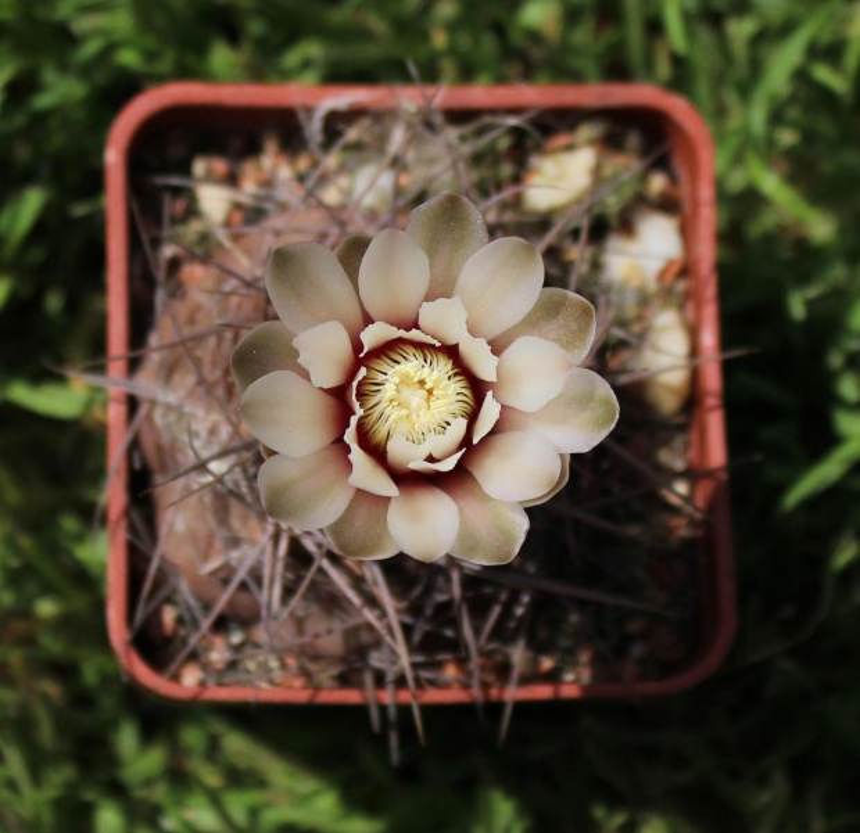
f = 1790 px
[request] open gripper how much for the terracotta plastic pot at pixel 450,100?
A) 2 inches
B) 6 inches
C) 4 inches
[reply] C
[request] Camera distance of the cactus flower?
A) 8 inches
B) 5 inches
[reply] A
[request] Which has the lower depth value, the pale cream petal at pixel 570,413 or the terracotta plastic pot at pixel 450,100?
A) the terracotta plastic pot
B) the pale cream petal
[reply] B
